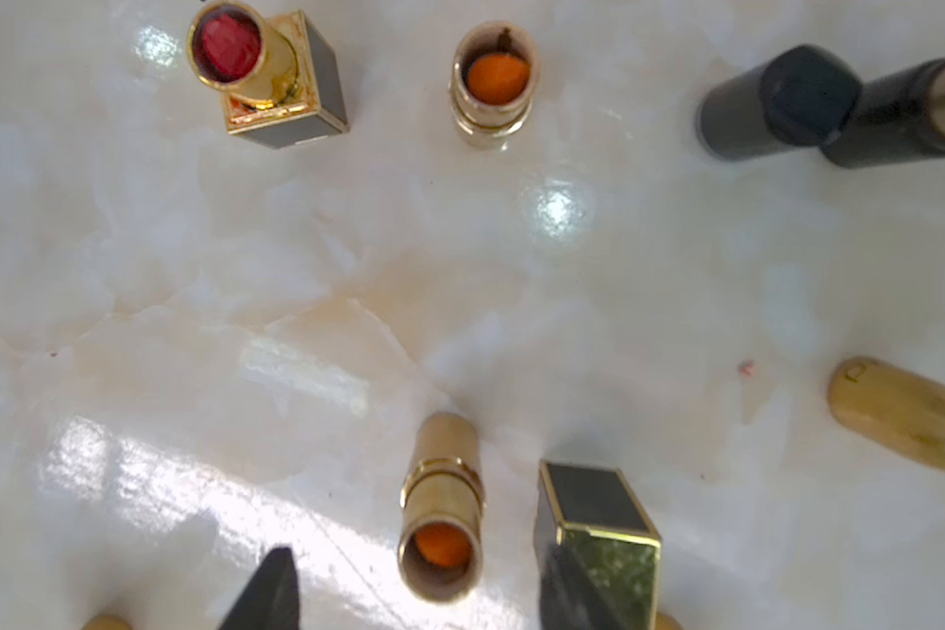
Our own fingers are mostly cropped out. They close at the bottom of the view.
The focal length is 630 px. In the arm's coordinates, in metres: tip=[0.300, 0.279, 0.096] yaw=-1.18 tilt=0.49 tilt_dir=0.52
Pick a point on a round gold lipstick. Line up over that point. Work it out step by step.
Round gold lipstick: at (439, 522)
Spot straight below the gripper: (432, 506)
Offset right in the picture: about 0.001 m
Offset up in the picture: about -0.002 m
Picture right, in the arm's axes = (cos(yaw), sin(yaw)) = (cos(-1.18), sin(-1.18)) = (0.381, -0.925)
Picture up, in the arm's axes = (-sin(yaw), cos(yaw)) = (0.925, 0.381)
Move = offset right * picture right + offset up * picture up = 0.001 * (0.381, -0.925) + (-0.002) * (0.925, 0.381) = (-0.001, -0.002) m
New position = tip + move = (0.300, 0.279) + (-0.001, -0.002) = (0.299, 0.277) m
Distance to move = sqrt((-0.001)^2 + (-0.002)^2) = 0.002 m
Lined up before moving (within 0.02 m)? 0.002 < 0.02, so yes
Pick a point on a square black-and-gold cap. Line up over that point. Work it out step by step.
Square black-and-gold cap: at (596, 530)
Spot straight below the gripper: (432, 506)
Offset right in the picture: about 0.035 m
Offset up in the picture: about -0.009 m
Picture right, in the arm's axes = (cos(yaw), sin(yaw)) = (cos(-1.18), sin(-1.18)) = (0.381, -0.925)
Picture up, in the arm's axes = (-sin(yaw), cos(yaw)) = (0.925, 0.381)
Move = offset right * picture right + offset up * picture up = 0.035 * (0.381, -0.925) + (-0.009) * (0.925, 0.381) = (0.005, -0.036) m
New position = tip + move = (0.300, 0.279) + (0.005, -0.036) = (0.305, 0.243) m
Distance to move = sqrt(0.005^2 + (-0.036)^2) = 0.036 m
Lined up before moving (within 0.02 m)? 0.036 >= 0.02, so no
